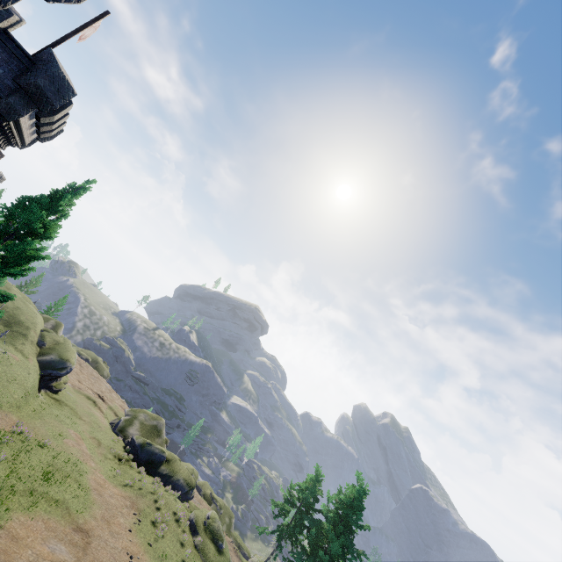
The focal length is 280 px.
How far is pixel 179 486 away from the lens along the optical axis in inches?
1292

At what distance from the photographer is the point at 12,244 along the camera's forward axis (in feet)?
36.8

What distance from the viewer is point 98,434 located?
36.5 m

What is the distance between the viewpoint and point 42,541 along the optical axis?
16.2m

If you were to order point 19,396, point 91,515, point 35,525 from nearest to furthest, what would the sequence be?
1. point 35,525
2. point 91,515
3. point 19,396

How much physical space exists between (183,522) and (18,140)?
33.6 meters

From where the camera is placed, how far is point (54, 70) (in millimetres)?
12297

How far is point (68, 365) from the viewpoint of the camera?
132 ft

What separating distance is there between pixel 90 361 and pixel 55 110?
71.7 metres

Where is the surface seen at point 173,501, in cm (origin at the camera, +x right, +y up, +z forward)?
(-1104, -2266, 2883)

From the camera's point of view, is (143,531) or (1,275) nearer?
(1,275)

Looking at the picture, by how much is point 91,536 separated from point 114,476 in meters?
11.3

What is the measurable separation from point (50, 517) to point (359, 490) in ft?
73.7

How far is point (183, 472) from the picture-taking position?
34.7m

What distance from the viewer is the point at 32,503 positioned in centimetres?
1819

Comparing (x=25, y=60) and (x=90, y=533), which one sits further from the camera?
(x=90, y=533)

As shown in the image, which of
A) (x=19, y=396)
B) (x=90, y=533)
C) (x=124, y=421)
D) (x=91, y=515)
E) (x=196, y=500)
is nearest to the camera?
(x=90, y=533)

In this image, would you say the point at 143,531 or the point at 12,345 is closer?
the point at 143,531

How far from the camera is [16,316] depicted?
4209cm

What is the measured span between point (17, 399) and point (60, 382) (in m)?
16.5

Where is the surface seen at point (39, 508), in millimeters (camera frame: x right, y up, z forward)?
(-15682, -14825, 18281)

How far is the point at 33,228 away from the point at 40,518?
18.7 metres

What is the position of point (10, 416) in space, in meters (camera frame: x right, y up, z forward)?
(-24.32, -12.22, 25.31)
